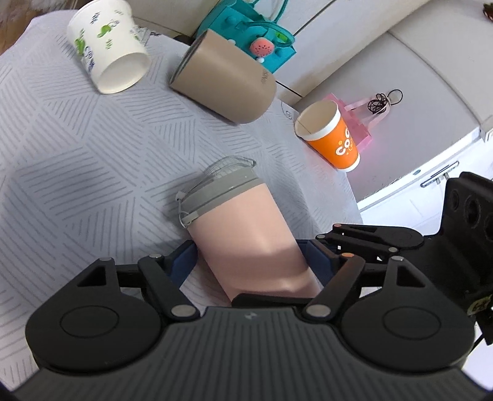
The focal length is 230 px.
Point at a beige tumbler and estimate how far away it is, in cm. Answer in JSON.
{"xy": [230, 213], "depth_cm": 12.5}
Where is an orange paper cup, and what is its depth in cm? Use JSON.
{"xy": [320, 124], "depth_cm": 35.2}
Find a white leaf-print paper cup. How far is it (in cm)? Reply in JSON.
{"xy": [101, 31], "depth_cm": 12.1}
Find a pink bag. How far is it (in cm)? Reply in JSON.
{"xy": [358, 127], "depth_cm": 82.7}
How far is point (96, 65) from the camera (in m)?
0.129
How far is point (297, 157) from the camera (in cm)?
34.0
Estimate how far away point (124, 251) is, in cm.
12.2
